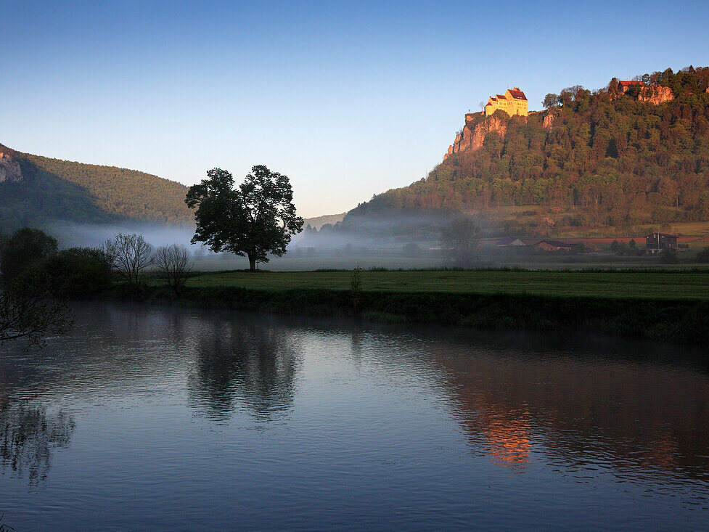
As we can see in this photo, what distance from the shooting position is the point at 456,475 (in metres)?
12.6

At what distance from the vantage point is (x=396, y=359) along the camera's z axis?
28.0m

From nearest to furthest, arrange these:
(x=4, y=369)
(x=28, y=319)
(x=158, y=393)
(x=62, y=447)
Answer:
(x=62, y=447), (x=28, y=319), (x=158, y=393), (x=4, y=369)

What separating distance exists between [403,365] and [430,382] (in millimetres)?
3952

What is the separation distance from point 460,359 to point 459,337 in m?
7.45

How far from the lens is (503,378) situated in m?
23.6

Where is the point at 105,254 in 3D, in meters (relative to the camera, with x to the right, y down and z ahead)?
(-30.35, -1.40, 70.96)

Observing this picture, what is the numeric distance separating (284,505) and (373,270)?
68.1m

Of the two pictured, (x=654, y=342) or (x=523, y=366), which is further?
(x=654, y=342)

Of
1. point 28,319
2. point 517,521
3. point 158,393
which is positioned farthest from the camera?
point 158,393

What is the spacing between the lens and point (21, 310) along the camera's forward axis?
17.4 metres

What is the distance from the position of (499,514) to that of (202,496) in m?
5.76

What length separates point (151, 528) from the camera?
10117 millimetres

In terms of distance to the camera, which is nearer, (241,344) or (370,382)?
(370,382)

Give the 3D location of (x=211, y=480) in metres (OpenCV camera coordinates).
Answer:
(-3.04, 4.56, 12.36)

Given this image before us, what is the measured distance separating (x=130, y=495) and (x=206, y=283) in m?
56.4

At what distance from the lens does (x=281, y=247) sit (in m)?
79.6

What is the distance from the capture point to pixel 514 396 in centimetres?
2041

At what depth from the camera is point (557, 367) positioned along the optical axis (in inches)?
1021

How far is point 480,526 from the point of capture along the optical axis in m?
10.2

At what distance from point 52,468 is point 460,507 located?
9052 millimetres

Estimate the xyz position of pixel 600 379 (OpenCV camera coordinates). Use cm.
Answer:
(991, 459, 2331)

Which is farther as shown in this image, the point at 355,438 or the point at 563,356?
the point at 563,356
